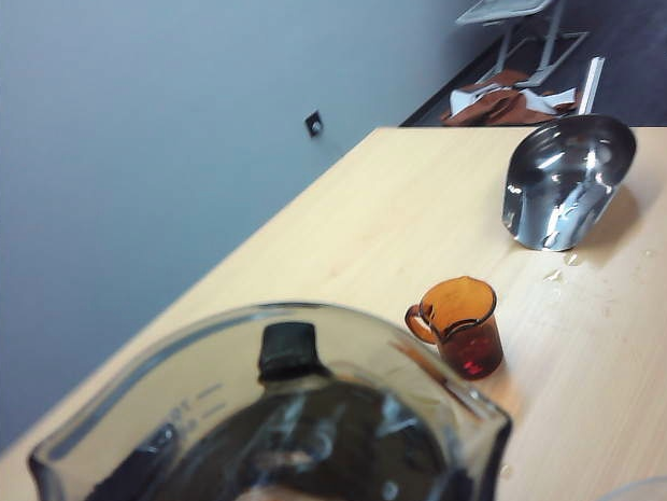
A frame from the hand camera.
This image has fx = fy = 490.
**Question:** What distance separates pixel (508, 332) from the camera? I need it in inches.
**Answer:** 16.1 inches

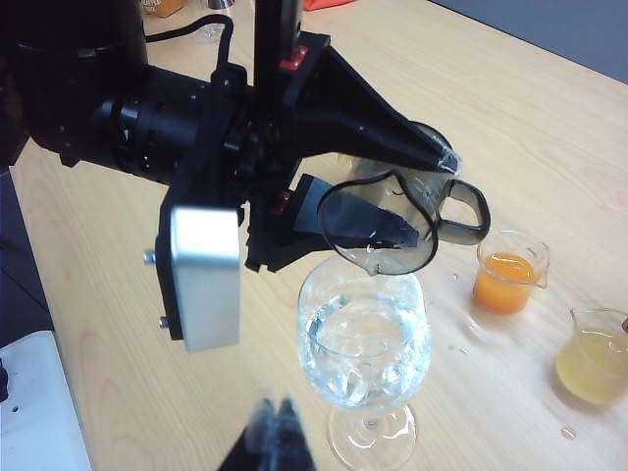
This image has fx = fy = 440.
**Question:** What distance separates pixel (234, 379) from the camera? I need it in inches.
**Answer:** 16.5 inches

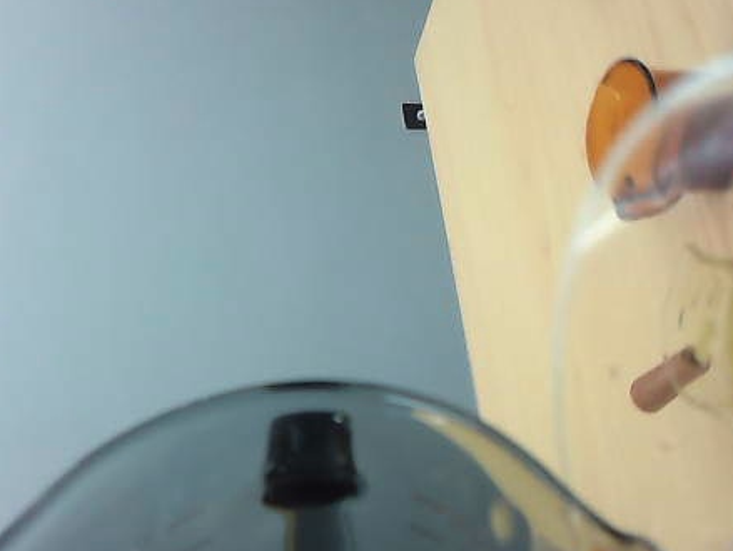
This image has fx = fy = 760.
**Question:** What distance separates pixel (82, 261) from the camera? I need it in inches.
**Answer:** 68.0 inches

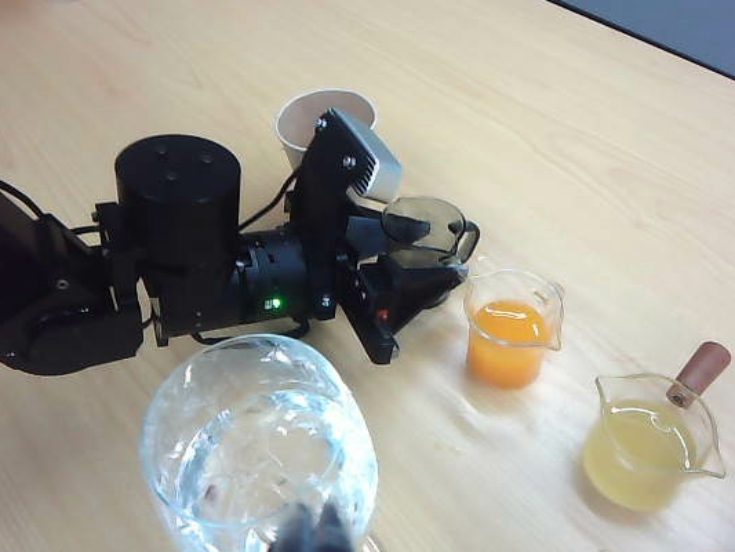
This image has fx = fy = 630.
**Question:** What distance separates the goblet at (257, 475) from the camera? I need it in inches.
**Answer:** 8.4 inches

